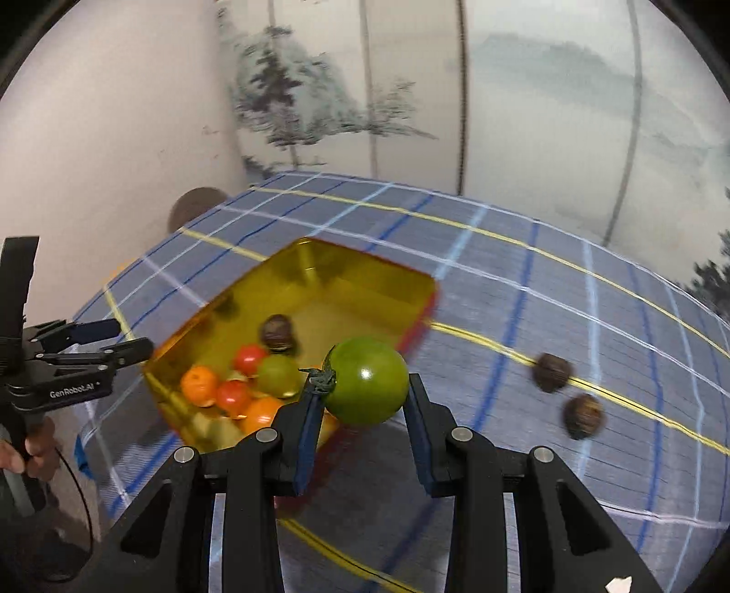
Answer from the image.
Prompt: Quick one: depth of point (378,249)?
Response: approx. 0.37m

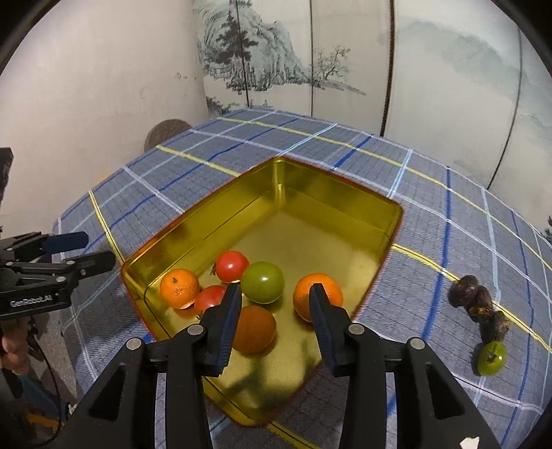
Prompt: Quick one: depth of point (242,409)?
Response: approx. 0.12m

